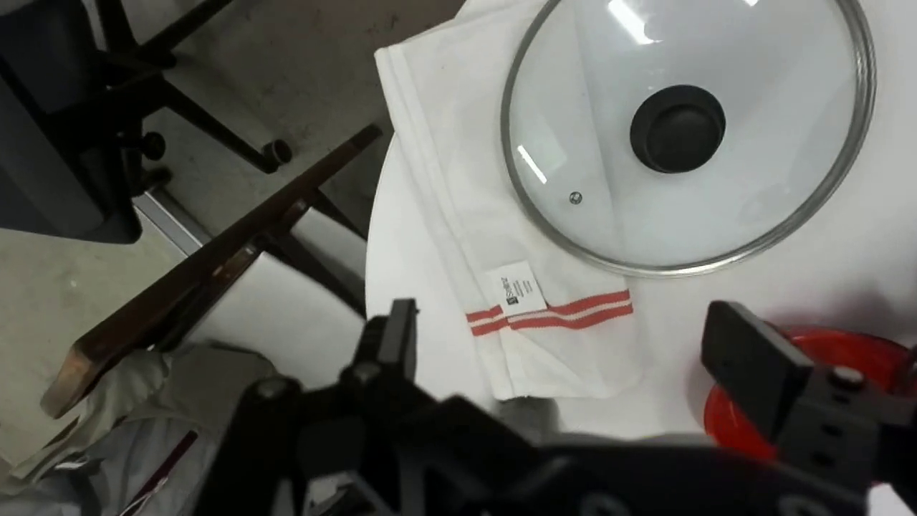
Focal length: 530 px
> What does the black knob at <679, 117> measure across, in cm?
5.7 cm
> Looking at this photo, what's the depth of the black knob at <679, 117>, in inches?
13.0 in
